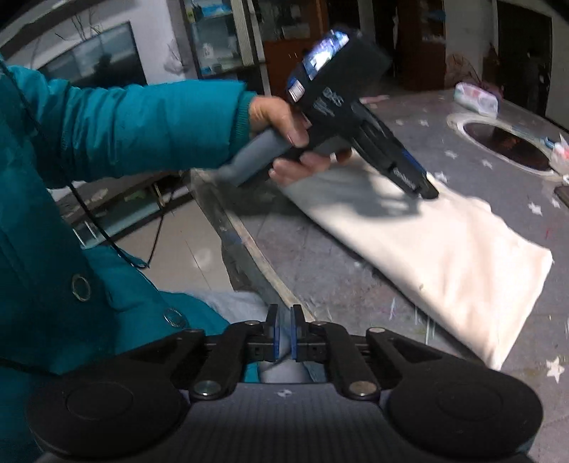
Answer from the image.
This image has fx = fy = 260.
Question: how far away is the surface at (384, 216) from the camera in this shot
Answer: 0.238 m

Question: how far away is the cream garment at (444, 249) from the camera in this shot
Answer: 0.199 m

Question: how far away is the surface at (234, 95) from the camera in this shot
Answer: 0.207 m

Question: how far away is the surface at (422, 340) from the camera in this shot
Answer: 0.170 m

